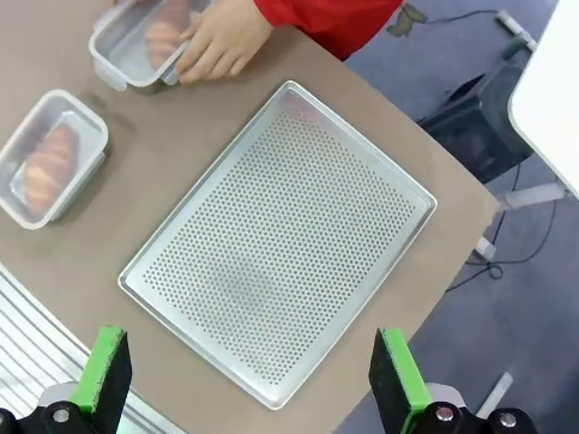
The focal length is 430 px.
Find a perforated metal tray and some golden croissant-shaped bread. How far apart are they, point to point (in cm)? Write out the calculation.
Perforated metal tray: pixel (264, 265), depth: about 62.9 cm
Golden croissant-shaped bread: pixel (50, 166), depth: about 59.0 cm
Offset across the image: about 34.6 cm
Depth offset = 62.9 - 59.0 = 3.9 cm
Straight-line distance = sqrt(offset across the image^2 + depth offset^2) = sqrt(34.6^2 + 3.9^2) = 34.8 cm
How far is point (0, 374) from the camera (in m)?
0.73
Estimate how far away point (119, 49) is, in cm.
65.0
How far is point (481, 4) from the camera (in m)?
1.66
